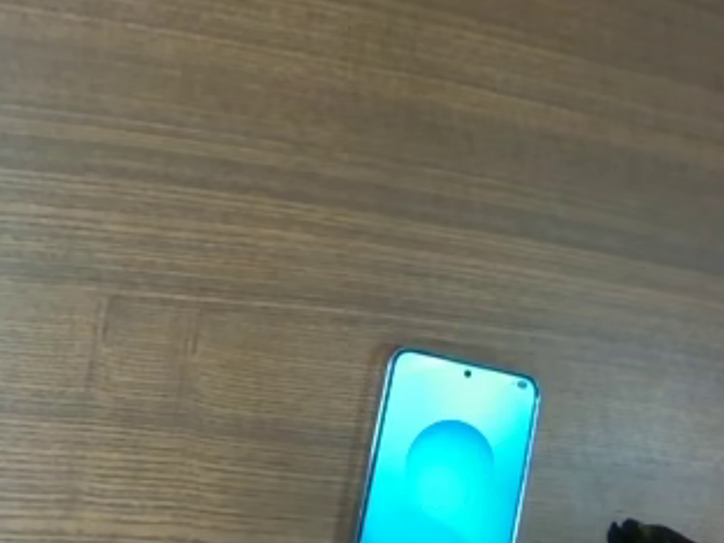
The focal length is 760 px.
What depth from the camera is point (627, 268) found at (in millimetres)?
372

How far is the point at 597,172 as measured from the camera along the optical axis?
0.373 m

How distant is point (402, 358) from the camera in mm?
322

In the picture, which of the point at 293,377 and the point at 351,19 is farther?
the point at 351,19

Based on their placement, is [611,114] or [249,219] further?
[611,114]

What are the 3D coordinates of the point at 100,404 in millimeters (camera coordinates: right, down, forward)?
(-103, 53, 287)

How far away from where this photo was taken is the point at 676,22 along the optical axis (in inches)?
15.64

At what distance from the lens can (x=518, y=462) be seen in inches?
13.09

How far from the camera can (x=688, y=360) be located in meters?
0.377

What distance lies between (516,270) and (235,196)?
0.434 feet

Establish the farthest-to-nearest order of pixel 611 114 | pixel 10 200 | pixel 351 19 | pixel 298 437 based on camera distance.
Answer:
pixel 611 114, pixel 351 19, pixel 298 437, pixel 10 200

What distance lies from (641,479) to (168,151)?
261 millimetres

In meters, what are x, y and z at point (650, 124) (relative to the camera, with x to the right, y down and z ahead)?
(0.139, -0.072, 0.386)

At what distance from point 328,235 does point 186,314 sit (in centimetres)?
7.0

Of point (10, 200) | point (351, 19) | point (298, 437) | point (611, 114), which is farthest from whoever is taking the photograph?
point (611, 114)

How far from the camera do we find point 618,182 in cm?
37.6

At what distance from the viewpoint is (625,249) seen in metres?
0.373

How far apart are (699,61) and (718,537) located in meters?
0.233

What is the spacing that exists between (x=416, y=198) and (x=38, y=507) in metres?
0.203

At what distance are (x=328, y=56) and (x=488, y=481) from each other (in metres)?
0.197

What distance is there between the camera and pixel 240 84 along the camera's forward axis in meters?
0.320

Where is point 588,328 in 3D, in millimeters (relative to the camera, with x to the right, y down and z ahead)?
(103, 26, 361)

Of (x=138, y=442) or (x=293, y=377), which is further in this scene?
(x=293, y=377)
